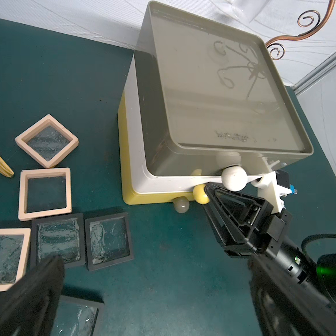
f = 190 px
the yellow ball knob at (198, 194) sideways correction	5.9cm right
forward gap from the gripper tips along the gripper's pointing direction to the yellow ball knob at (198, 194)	16.0cm
